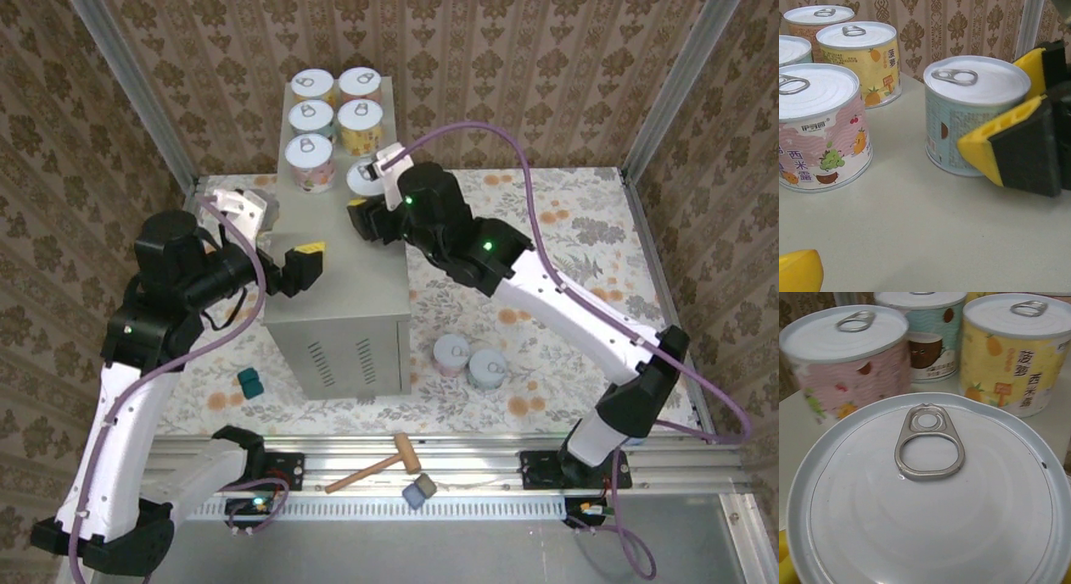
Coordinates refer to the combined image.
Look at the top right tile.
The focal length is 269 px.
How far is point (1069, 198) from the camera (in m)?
0.189
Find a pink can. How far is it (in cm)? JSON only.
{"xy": [803, 127], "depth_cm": 15.3}
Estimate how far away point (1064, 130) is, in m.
0.144
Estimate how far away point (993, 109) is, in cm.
16.4
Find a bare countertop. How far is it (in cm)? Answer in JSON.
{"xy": [934, 238], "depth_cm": 16.4}
